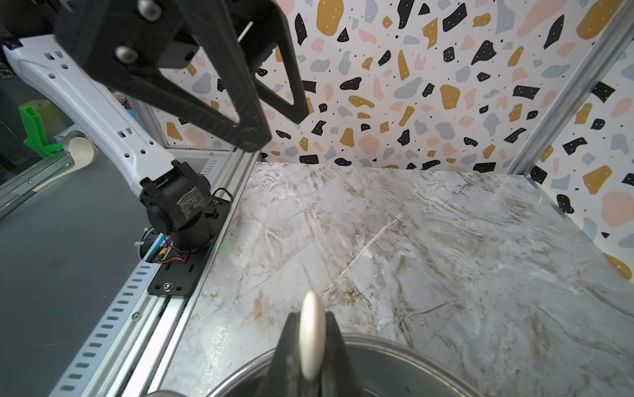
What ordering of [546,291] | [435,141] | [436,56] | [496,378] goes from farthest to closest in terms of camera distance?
[435,141]
[436,56]
[546,291]
[496,378]

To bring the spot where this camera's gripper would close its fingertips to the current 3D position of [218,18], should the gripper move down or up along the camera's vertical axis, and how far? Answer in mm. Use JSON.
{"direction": "up", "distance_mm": 115}

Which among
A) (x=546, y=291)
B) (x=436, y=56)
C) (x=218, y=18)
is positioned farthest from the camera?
(x=436, y=56)

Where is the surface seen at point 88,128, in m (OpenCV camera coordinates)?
(-0.292, -0.083, 0.290)

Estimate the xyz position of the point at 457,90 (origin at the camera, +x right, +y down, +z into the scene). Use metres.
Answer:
(0.333, -0.228, 0.510)

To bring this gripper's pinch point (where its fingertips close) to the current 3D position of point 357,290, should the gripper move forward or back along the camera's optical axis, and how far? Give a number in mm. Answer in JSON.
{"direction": "forward", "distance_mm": 264}

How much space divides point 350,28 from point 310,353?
1.782ft

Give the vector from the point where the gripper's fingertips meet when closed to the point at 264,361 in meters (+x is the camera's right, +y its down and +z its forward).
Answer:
(-0.034, 0.055, 0.058)

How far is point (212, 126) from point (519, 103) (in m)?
0.689

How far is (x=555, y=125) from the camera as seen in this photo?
0.508 metres

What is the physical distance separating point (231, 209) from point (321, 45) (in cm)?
38.3

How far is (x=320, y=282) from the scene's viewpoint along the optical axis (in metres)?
0.368

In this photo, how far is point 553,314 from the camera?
33.5 cm

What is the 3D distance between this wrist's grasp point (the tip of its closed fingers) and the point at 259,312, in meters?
0.278

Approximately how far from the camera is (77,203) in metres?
0.488

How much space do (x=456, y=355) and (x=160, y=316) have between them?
42.9 centimetres

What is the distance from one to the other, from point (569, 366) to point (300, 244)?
1.315 ft

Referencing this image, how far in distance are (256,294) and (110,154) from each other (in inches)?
10.89

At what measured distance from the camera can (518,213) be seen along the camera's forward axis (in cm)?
47.6

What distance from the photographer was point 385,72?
19.74 inches

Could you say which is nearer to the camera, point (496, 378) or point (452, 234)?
point (496, 378)

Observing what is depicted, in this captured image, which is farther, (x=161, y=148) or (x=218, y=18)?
(x=161, y=148)

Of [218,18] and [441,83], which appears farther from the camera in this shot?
[441,83]

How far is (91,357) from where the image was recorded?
29.4 centimetres

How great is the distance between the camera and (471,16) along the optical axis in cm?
42.9

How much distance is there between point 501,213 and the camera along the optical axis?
1.561 ft

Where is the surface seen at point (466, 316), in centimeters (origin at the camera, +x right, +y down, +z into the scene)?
(23.1, 16.7, 33.3)
